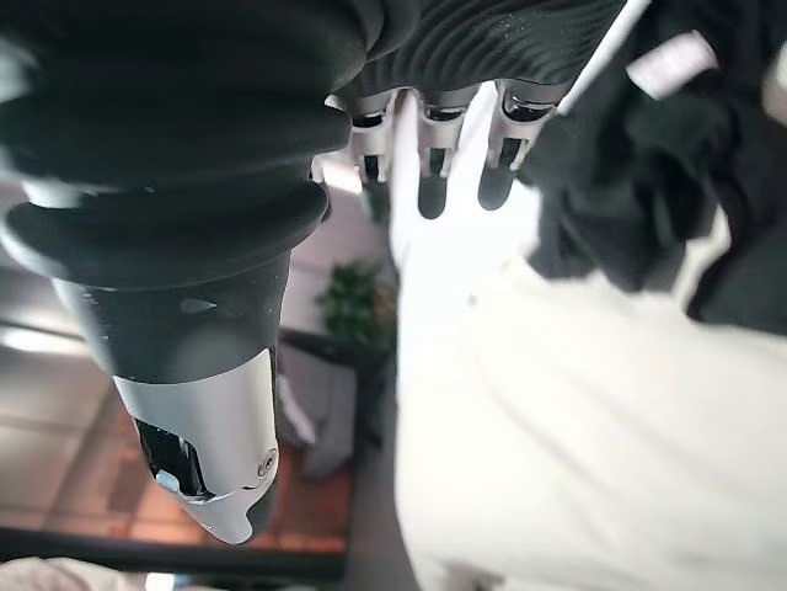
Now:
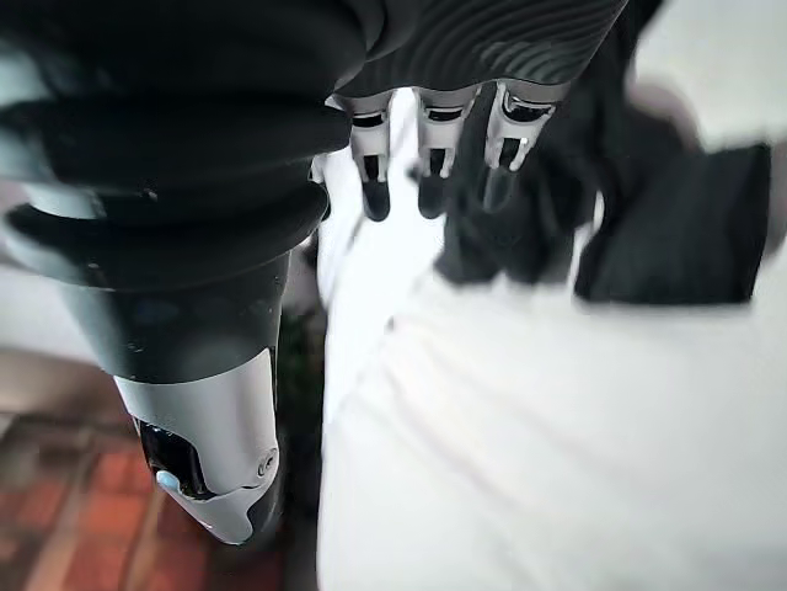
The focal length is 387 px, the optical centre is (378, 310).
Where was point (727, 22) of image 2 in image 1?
out of view
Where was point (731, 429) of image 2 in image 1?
out of view
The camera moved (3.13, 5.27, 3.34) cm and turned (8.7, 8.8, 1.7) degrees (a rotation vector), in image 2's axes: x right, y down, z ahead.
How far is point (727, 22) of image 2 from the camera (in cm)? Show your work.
Match in image 1: out of view, so can't triangulate
Depth ≈ 30.5 cm
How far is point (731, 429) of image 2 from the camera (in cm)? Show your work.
Match in image 1: out of view, so can't triangulate
Depth ≈ 26.5 cm
